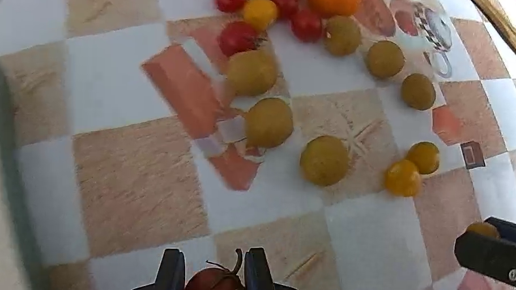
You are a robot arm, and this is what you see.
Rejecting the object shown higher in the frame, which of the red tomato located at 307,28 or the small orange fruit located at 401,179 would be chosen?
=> the small orange fruit
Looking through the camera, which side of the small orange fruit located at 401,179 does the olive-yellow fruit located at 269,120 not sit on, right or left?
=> right
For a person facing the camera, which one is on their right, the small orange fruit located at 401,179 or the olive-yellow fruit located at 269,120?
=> the olive-yellow fruit
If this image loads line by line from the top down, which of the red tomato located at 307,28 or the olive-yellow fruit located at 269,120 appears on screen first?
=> the red tomato
